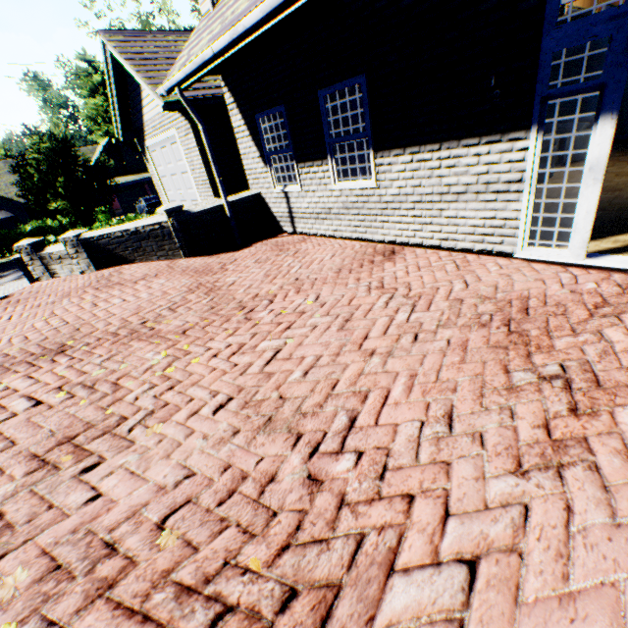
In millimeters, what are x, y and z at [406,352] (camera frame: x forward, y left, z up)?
(3000, -886, -370)

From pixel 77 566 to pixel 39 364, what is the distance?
296 centimetres

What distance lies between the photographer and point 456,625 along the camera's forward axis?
1349 mm

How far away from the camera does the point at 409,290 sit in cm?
408

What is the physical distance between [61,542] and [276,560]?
137 cm

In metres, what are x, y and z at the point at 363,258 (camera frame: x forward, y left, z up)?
(5.43, -0.86, 0.96)

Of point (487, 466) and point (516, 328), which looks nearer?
point (487, 466)

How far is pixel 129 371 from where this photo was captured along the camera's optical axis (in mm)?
3441

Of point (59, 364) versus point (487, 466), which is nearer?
point (487, 466)

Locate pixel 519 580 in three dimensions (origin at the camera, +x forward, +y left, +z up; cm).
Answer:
(144, -94, -122)

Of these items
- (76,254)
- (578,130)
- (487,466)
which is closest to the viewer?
(487,466)

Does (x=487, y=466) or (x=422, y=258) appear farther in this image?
(x=422, y=258)

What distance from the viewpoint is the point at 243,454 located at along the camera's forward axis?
2.29m

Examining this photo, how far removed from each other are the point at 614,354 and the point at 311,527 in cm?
271

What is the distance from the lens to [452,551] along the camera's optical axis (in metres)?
1.58

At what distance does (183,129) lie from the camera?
9.35 metres

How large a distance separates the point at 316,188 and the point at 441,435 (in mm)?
5566

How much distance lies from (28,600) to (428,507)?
2.22 meters

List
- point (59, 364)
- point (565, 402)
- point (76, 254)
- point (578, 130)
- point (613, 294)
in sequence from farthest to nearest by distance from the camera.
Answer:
1. point (578, 130)
2. point (76, 254)
3. point (59, 364)
4. point (613, 294)
5. point (565, 402)

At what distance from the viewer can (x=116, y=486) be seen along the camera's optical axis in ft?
7.23

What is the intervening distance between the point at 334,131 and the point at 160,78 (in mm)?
6370

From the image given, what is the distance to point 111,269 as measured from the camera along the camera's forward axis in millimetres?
7070

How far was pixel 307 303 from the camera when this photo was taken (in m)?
4.24
